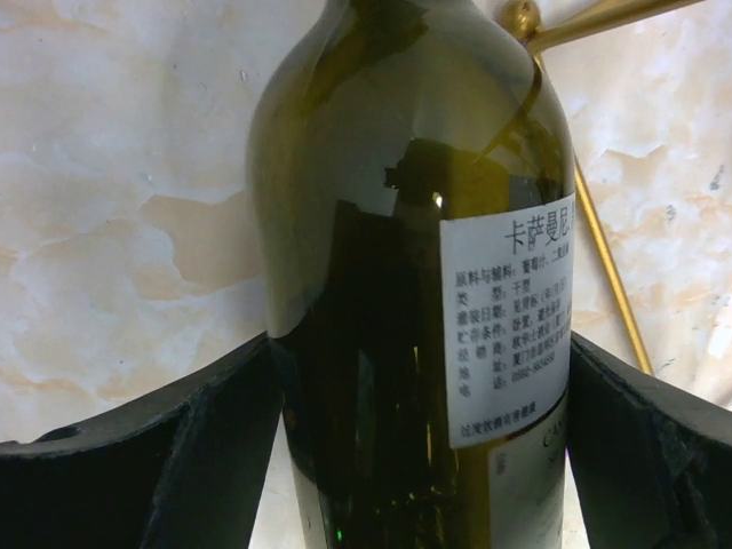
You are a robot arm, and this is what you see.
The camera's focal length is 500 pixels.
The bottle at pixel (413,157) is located 8 centimetres from the end effector's fingertips.
